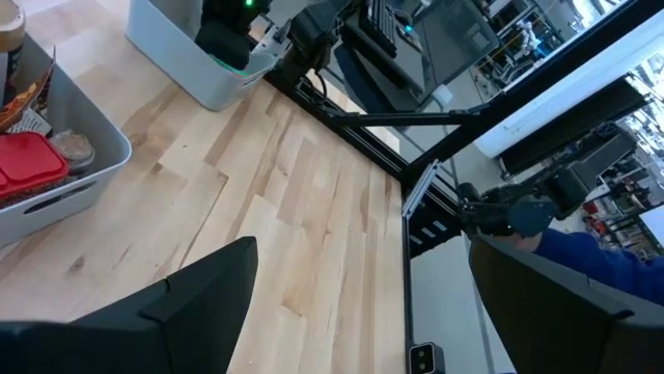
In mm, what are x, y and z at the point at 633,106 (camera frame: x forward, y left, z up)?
(3369, -3024, 847)

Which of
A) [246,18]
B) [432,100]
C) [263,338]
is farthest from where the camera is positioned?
[432,100]

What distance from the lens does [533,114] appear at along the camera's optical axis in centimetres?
394.3

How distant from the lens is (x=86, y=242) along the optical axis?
0.33 metres

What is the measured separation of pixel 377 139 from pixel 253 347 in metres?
0.56

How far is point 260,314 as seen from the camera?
0.41 meters

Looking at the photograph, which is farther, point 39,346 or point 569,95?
point 569,95

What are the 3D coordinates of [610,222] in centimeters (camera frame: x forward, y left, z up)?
(488.0, -404.7, -47.9)

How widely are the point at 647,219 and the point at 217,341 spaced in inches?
243.32

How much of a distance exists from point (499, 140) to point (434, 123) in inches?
158.99

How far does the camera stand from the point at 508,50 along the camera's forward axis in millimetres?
4640

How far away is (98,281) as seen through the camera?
31.6 centimetres

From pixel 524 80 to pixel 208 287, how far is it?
2.346 ft

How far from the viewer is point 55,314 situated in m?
0.28

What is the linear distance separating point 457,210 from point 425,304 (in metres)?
1.31

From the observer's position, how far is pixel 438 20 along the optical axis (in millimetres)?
1949

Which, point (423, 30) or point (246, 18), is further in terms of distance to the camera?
point (423, 30)

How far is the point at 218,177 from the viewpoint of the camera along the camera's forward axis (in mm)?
474

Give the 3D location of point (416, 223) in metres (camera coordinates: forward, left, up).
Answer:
(0.896, -0.217, -0.090)

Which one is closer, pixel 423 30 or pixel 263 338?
pixel 263 338

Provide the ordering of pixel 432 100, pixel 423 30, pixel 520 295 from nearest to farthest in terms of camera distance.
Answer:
pixel 520 295 → pixel 432 100 → pixel 423 30

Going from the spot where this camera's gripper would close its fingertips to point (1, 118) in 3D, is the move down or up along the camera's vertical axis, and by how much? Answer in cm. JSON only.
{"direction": "up", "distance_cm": 7.7}

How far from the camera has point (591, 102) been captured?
3.61m

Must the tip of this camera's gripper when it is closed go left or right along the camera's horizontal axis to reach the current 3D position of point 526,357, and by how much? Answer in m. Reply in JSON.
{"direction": "right", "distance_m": 0.037}

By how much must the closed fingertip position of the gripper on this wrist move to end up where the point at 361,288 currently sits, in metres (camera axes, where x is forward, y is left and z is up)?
(0.431, -0.033, -0.139)

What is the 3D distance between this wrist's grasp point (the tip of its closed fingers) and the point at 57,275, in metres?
0.33

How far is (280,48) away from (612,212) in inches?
232.72
